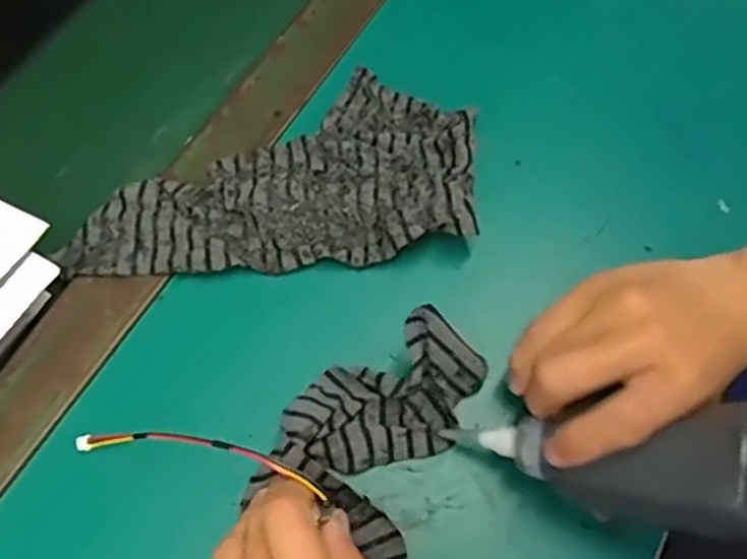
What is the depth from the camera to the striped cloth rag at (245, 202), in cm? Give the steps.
Opposite edges: (53, 255), (476, 218)
True size across the line of sight ≈ 26.1 cm
Size in the image = √((476 - 53)² + (255 - 218)²) = 425 px
Focal length ≈ 730 px
Distance = focal length · true size / size in the image = 730 · 26.1 / 425 = 44.8 cm
